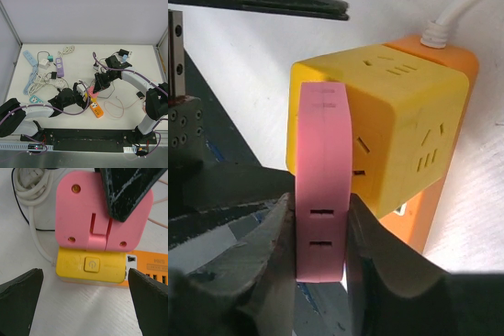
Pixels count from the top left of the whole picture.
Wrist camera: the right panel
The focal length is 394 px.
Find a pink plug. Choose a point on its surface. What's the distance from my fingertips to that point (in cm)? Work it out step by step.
Where the fingertips would meet: at (321, 199), depth ~ 14.9 cm
Pink plug: at (323, 158), depth ~ 12.0 cm
Ahead = object depth - fingertip depth = 12.0 - 14.9 = -2.9 cm
Right of the fingertips ~ 0.1 cm
Down from the fingertips ~ -1.6 cm
Distance = sqrt(ahead**2 + right**2 + down**2) = sqrt((-2.9)**2 + 0.1**2 + (-1.6)**2) = 3.3 cm
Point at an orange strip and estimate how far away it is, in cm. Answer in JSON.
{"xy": [454, 74], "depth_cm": 18.1}
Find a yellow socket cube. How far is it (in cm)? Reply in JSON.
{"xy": [396, 117], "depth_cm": 14.7}
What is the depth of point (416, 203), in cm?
22.6
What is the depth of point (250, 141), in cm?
37.6
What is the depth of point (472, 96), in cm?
21.5
